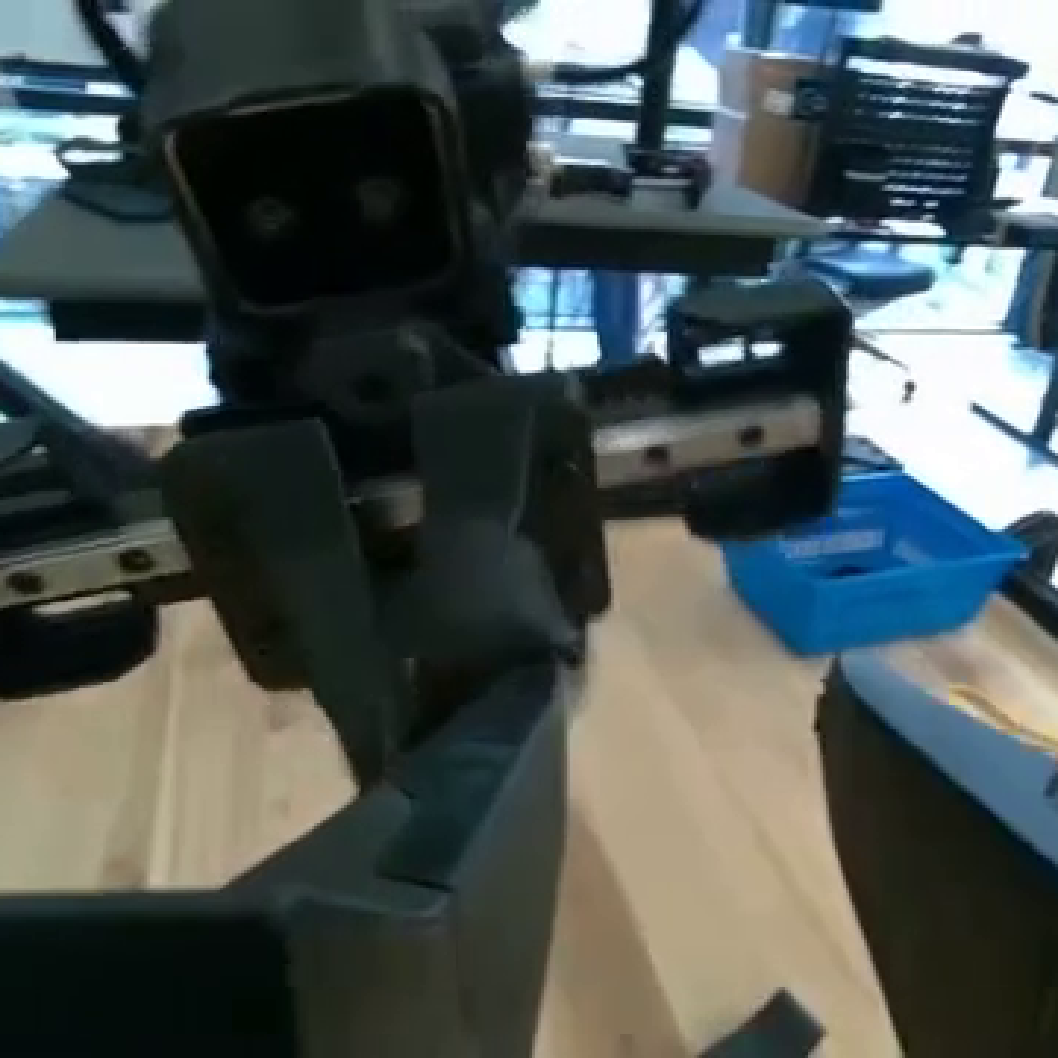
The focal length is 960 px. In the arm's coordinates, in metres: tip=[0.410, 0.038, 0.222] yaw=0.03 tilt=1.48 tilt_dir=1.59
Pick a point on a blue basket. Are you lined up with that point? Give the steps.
Blue basket: at (921, 574)
Going straight down, the gripper lands: below the picture
Error right in the picture: about 0.173 m
Error up in the picture: about 0.369 m
Picture right, in the arm's axes = (cos(yaw), sin(yaw)) = (cos(0.03), sin(0.03)) = (1.000, 0.030)
Picture up, in the arm's axes = (-sin(yaw), cos(yaw)) = (-0.030, 1.000)
Move = error right * picture right + error up * picture up = 0.173 * (1.000, 0.030) + 0.369 * (-0.030, 1.000) = (0.162, 0.374) m
Target = tip + move = (0.410, 0.038) + (0.162, 0.374) = (0.572, 0.412) m
Length of the move = sqrt(0.162^2 + 0.374^2) = 0.408 m
Lined up (within 0.02 m)? 0.408 >= 0.02, so no
